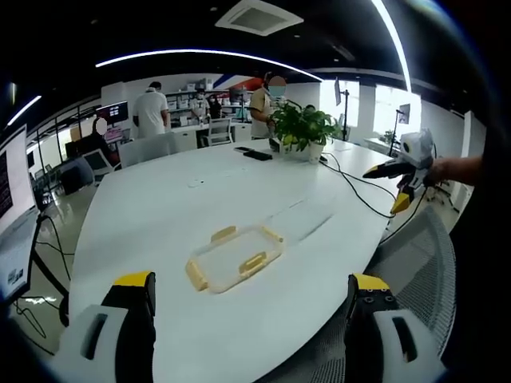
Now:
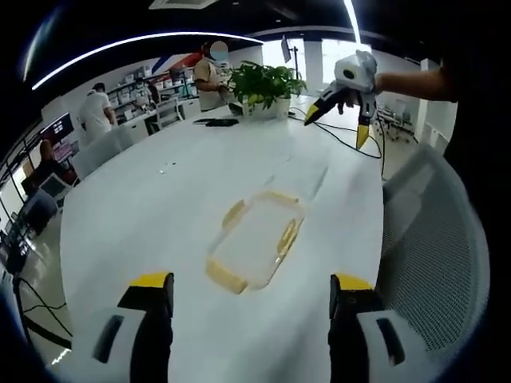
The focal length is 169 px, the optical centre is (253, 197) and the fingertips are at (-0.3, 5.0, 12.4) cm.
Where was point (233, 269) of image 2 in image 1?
[202, 272]
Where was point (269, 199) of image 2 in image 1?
[259, 233]
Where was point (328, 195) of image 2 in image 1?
[314, 242]
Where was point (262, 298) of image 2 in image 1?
[216, 300]
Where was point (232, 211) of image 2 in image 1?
[222, 232]
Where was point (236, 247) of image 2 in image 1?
[214, 259]
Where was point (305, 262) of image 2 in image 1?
[261, 288]
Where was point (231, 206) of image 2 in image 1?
[223, 227]
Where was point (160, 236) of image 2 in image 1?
[164, 234]
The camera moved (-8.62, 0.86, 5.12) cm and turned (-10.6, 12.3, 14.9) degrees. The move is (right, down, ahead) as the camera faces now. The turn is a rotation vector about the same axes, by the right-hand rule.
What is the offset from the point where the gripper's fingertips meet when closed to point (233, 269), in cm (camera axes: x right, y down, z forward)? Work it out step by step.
Match in image 1: (202, 272)
Lens distortion: small
Without the rotation = (202, 272) rotated by (10.6, -12.3, -14.9) degrees = (183, 257)
Shift in x = 183 − 233 = -50 px
Pixels from centre = 183 − 253 = -70 px
Depth = (focal length × move right − pixels from centre × move ahead) ÷ shift = (169 × (-8.62) − (-70) × 5.12) ÷ (-50) = (-1456.78 − (-358.4)) ÷ (-50) = -1098.38 ÷ (-50) = 22.0 cm
Right of the camera ≈ -2.8 cm
Down from the camera ≈ 10.0 cm
From the fingertips = (right, down, depth) − fingertips = (-2.8, 10.0, 22.0) − (-0.3, 5.0, 12.4) = (-2.5, 5.0, 9.6) cm
Would closing now pinch that exact spot? no
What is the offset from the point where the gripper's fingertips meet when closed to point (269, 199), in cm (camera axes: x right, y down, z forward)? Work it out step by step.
Match in image 1: (259, 233)
Lens distortion: small
Without the rotation = (259, 233) rotated by (10.6, -12.3, -14.9) degrees = (228, 204)
Shift in x = 228 − 269 = -41 px
Pixels from centre = 228 − 253 = -25 px
Depth = (focal length × move right − pixels from centre × move ahead) ÷ shift = (169 × (-8.62) − (-25) × 5.12) ÷ (-41) = (-1456.78 − (-128)) ÷ (-41) = -1328.78 ÷ (-41) = 32.4 cm
Right of the camera = (x − centre x) × depth ÷ focal length = (269 − 253) × 32.4 ÷ 169 = 3.1 cm
Down from the camera = (y − centre y) × depth ÷ focal length = (199 − 197) × 32.4 ÷ 169 = 0.4 cm
From the fingertips = (right, down, depth) − fingertips = (3.1, 0.4, 32.4) − (-0.3, 5.0, 12.4) = (3.4, -4.6, 20.0) cm
Would closing now pinch that exact spot? no
